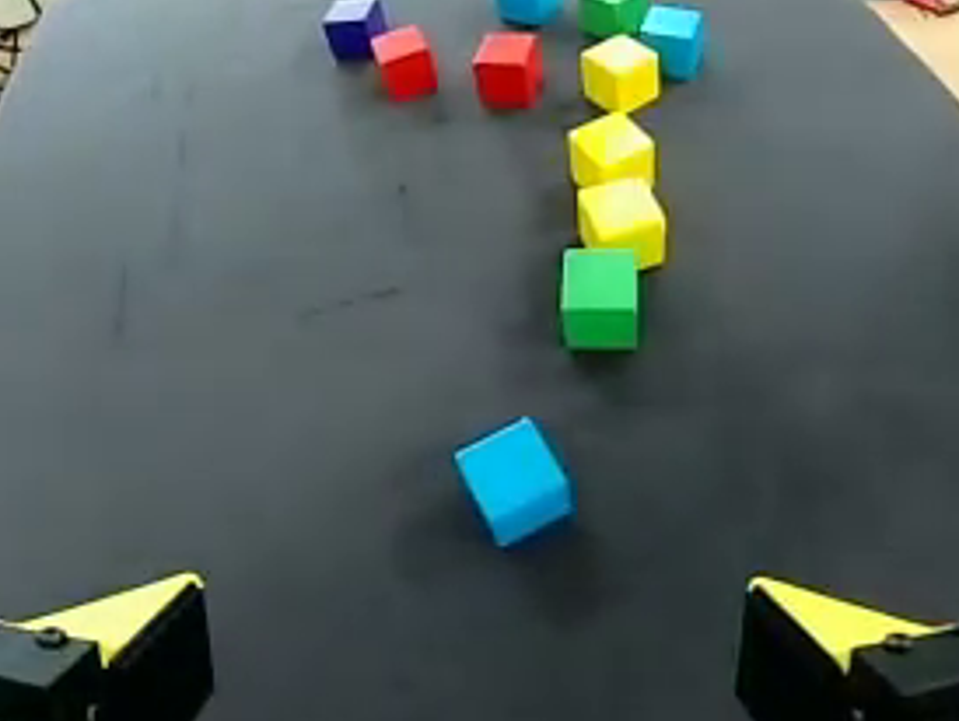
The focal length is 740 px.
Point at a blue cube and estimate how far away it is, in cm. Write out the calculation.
Position in the image: (519, 481)
Endpoints: (494, 436), (540, 530)
Span in the image = sqrt((540 - 494)^2 + (530 - 436)^2) = 105 px
Actual span: about 3.7 cm
Depth = focal length * actual span / span in the image = 740 * 3.7 / 105 = 26.1 cm
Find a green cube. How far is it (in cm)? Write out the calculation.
Position in the image: (596, 278)
Endpoints: (600, 250), (600, 348)
Span in the image = 348 - 250 = 98 px
Actual span: about 4.0 cm
Depth = focal length * actual span / span in the image = 740 * 4.0 / 98 = 30.2 cm
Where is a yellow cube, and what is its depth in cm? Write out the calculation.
Position in the image: (621, 215)
Endpoints: (579, 224), (666, 224)
Span in the image = 666 - 579 = 87 px
Actual span: about 3.7 cm
Depth = focal length * actual span / span in the image = 740 * 3.7 / 87 = 31.5 cm
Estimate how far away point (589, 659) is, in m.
0.23
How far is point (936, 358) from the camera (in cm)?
27.3
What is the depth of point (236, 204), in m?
0.40
